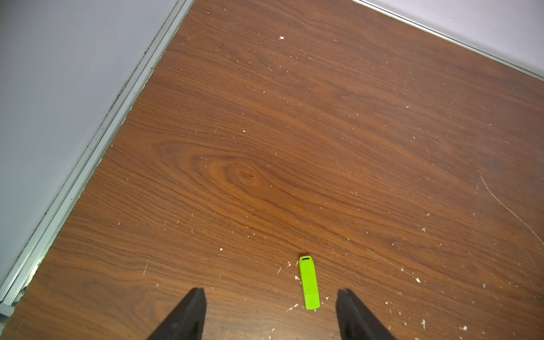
Measured sideways from the fingers, the position of the green drive is 0.045 meters right.
I need to move sideways to line up with the metal rail, and the move is 0.268 meters left.
The fingertips would draw even with the green drive after a forward move of 0.094 meters.
